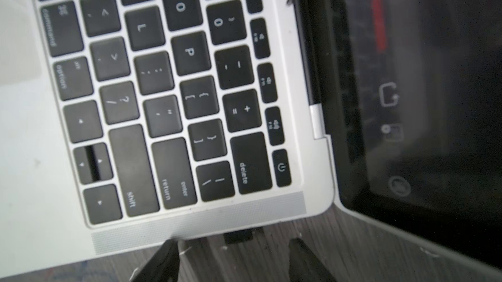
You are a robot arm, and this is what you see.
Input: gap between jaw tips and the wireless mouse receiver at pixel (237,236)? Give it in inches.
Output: 0.2 in.
